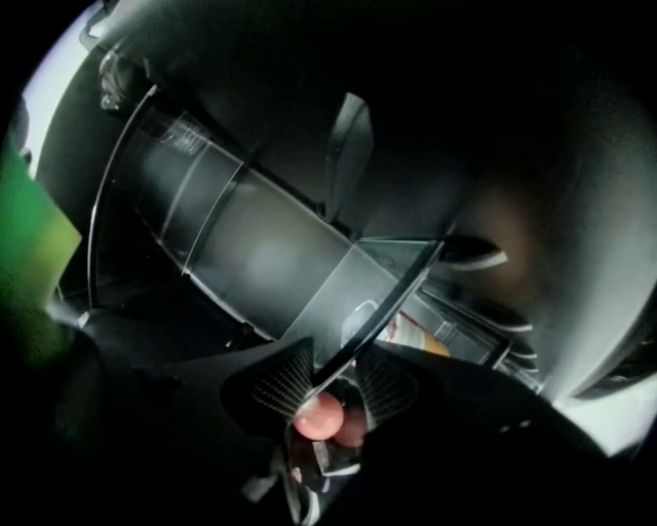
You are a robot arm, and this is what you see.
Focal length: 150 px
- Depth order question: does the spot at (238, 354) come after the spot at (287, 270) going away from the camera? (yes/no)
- No.
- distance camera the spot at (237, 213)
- 26.6 cm.
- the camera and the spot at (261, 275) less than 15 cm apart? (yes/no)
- No.
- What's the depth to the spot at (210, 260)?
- 27.7 cm.
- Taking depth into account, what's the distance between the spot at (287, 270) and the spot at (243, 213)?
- 14.2 cm.
